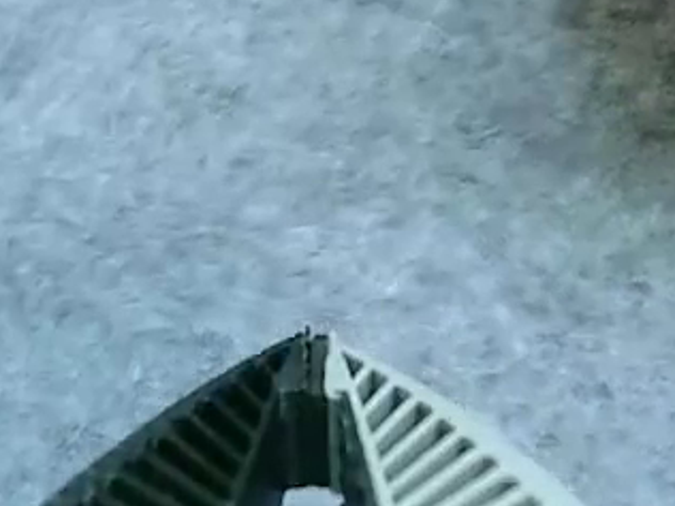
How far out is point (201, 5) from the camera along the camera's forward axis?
0.162 m

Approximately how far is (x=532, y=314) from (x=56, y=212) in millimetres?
77

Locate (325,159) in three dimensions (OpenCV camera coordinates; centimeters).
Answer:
(-0.2, -1.5, 15.6)

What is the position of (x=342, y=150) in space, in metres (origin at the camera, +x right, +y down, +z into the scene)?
(0.001, -0.017, 0.156)

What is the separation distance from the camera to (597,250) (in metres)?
0.152

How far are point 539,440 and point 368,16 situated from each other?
0.074 metres

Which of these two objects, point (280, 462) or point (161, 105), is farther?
point (161, 105)

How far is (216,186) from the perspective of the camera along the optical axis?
155mm

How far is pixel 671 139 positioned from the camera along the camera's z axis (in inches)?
6.09

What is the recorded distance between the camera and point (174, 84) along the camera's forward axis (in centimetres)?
15.9

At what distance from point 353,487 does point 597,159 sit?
0.243ft

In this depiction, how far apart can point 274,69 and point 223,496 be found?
0.081 metres

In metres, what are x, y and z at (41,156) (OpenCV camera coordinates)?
(-0.048, -0.016, 0.157)

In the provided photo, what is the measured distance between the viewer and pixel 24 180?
0.156 metres

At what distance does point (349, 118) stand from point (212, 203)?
0.086ft

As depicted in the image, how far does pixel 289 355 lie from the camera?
12.5 cm

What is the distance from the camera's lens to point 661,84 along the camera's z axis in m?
0.156

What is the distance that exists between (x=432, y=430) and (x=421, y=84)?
0.070 m

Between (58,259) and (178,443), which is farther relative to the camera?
(58,259)

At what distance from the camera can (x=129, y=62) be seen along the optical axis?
6.29 inches

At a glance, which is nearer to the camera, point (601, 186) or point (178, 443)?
point (178, 443)
